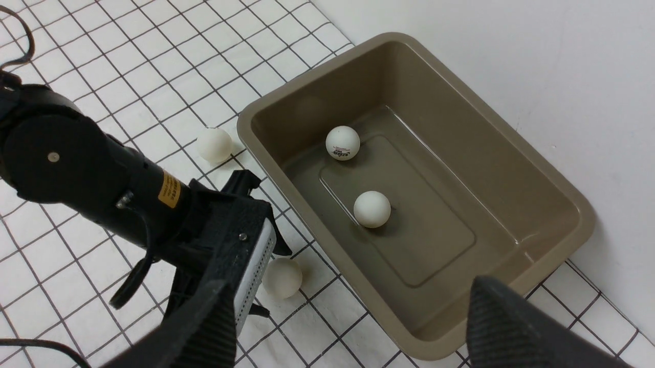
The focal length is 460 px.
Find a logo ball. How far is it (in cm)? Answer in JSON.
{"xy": [342, 142], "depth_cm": 53.0}
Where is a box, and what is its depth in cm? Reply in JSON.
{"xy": [245, 123], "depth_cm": 47.1}
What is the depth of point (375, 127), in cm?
58.5
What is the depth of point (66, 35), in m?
0.641
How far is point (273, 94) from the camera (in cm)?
49.1
